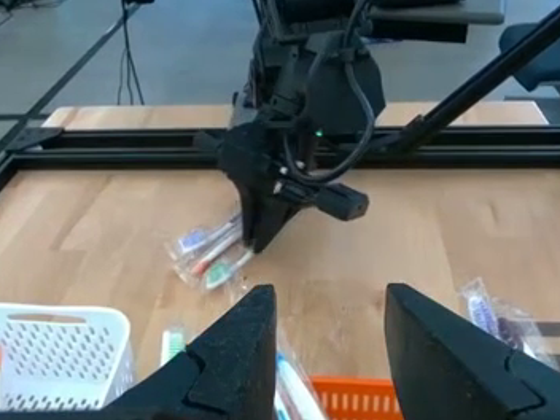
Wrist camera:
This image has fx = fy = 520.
Of the point at column 220, row 188 and the point at column 322, row 255, which lies nearer to the camera?
(a) the point at column 322, row 255 (b) the point at column 220, row 188
a
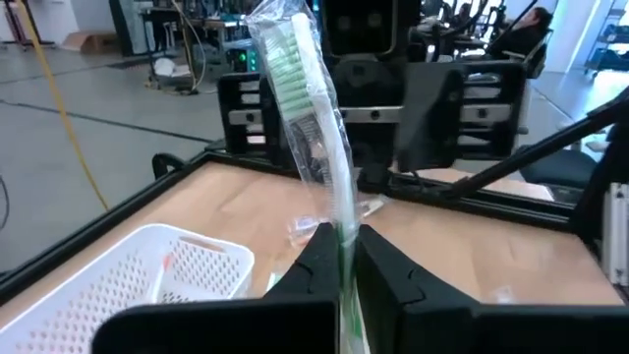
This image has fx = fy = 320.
Of the point at column 53, row 37 and the point at column 365, row 198, which lies nearer to the camera?
(a) the point at column 53, row 37 (b) the point at column 365, row 198
b
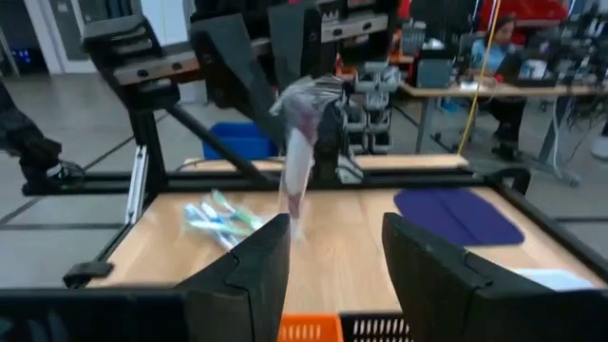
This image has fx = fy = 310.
Of the point at column 460, row 256 and the point at column 511, row 166, which lies nearer to the camera?
(a) the point at column 511, row 166 (b) the point at column 460, row 256
b
